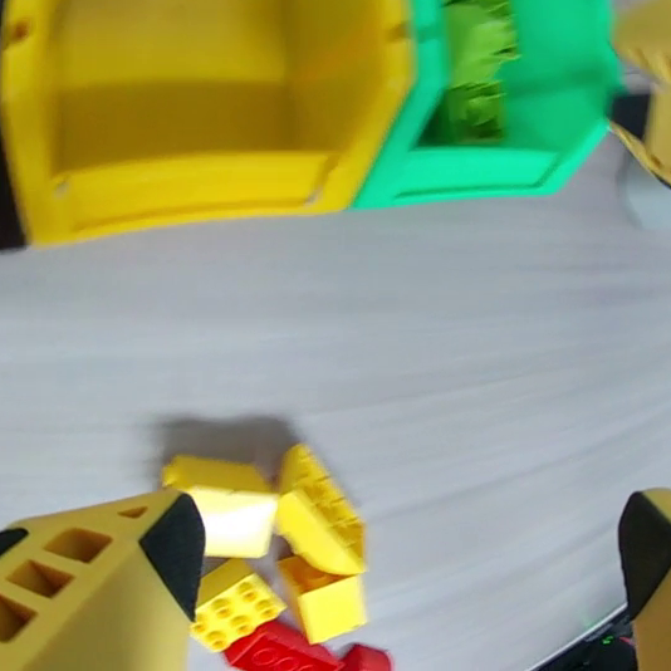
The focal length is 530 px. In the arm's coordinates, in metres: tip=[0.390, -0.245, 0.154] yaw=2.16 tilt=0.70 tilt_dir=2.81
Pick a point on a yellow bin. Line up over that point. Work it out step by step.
Yellow bin: pixel (205, 63)
Going straight down, the gripper lands at: (204, 374)
Gap right in the picture ≈ -0.002 m
Gap up in the picture ≈ 0.128 m
Picture right, in the arm's axes = (cos(yaw), sin(yaw)) = (cos(2.16), sin(2.16)) = (-0.556, 0.831)
Picture up, in the arm's axes = (-sin(yaw), cos(yaw)) = (-0.831, -0.556)
Move = gap right × picture right + gap up × picture up = -0.002 × (-0.556, 0.831) + 0.128 × (-0.831, -0.556) = (-0.105, -0.073) m
Target = tip + move = (0.390, -0.245) + (-0.105, -0.073) = (0.285, -0.318) m
Distance to move = √((-0.105)² + (-0.073)²) = 0.128 m
Lined up already (within 0.02 m)? 0.128 ≥ 0.02, so no
